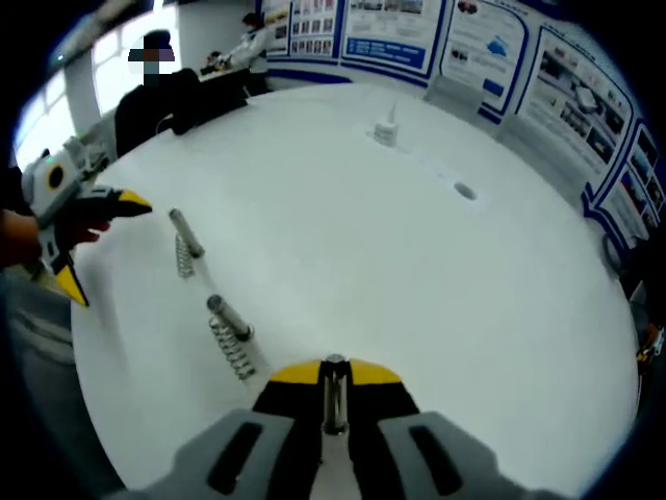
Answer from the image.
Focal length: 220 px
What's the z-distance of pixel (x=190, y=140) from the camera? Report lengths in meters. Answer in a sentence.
The estimated depth of pixel (x=190, y=140) from the camera is 0.351 meters.

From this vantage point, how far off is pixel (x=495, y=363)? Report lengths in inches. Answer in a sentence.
In camera coordinates, pixel (x=495, y=363) has a depth of 5.8 inches.

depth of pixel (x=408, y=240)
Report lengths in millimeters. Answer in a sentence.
The depth of pixel (x=408, y=240) is 223 millimeters.

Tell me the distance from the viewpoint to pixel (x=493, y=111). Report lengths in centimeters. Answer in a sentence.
Pixel (x=493, y=111) sits 113.5 centimeters from the camera.

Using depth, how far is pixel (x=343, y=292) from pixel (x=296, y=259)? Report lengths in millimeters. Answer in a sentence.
Measured in 3D, the distance from pixel (x=343, y=292) to pixel (x=296, y=259) is 53 millimeters.

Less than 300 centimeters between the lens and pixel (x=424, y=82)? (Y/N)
Y

